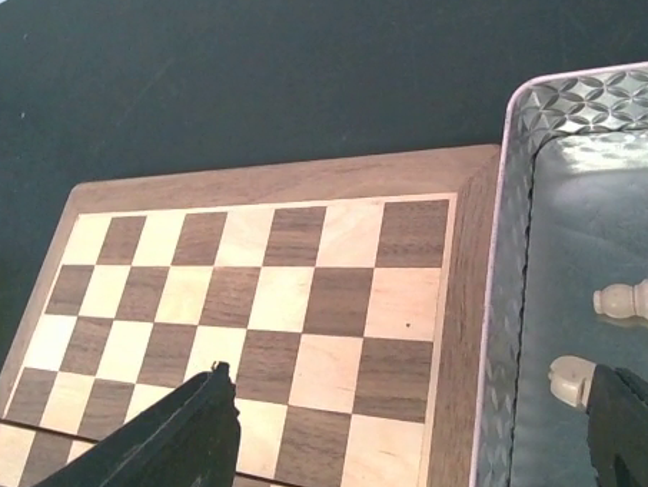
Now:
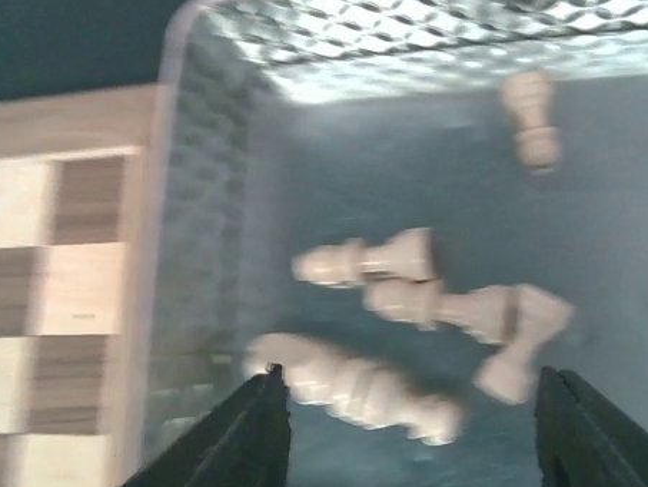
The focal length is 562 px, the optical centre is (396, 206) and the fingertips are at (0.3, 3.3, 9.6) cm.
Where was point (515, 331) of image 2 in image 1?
out of view
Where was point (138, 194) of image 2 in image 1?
[451, 232]
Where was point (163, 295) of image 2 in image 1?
[492, 314]
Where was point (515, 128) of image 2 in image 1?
out of view
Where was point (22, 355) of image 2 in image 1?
[357, 352]
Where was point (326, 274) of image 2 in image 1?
[622, 308]
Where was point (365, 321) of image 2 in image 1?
out of view
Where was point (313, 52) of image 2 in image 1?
[601, 125]
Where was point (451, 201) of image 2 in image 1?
out of view
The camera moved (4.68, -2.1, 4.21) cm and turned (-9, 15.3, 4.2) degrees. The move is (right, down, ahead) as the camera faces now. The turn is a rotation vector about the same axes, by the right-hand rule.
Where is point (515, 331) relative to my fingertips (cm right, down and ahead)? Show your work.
Same point in image 1: out of view, so can't triangulate
Depth ≈ 15.5 cm
Right of the camera = (x − centre x) × depth ÷ focal length = (515 − 396) × 15.5 ÷ 562 = 3.3 cm
Down from the camera = (y − centre y) × depth ÷ focal length = (331 − 206) × 15.5 ÷ 562 = 3.4 cm
From the fingertips = (right, down, depth) − fingertips = (3.3, 3.4, 15.5) − (0.3, 3.3, 9.6) = (3.0, 0.1, 5.9) cm
If I closed now, would that point be between the fingertips? no
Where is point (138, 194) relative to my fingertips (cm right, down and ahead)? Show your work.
Same point in image 1: (451, 232)
Lens distortion: small
Without the rotation = (451, 232) rotated by (9, -15.3, -4.2) degrees = (298, 144)
Disparity in x = 298 − 138 = 160 px
Pixels from centre = 298 − 396 = -98 px
Depth = (focal length × move right − pixels from centre × move ahead) ÷ disparity = (562 × 4.68 − (-98) × 4.21) ÷ 160 = (2630.16 − (-412.58)) ÷ 160 = 3042.74 ÷ 160 = 19.0 cm
Right of the camera = (x − centre x) × depth ÷ focal length = (138 − 396) × 19.0 ÷ 562 = -8.7 cm
Down from the camera = (y − centre y) × depth ÷ focal length = (194 − 206) × 19.0 ÷ 562 = -0.4 cm
From the fingertips = (right, down, depth) − fingertips = (-8.7, -0.4, 19.0) − (0.3, 3.3, 9.6) = (-9.0, -3.7, 9.4) cm
If I closed now, would that point be between the fingertips? no
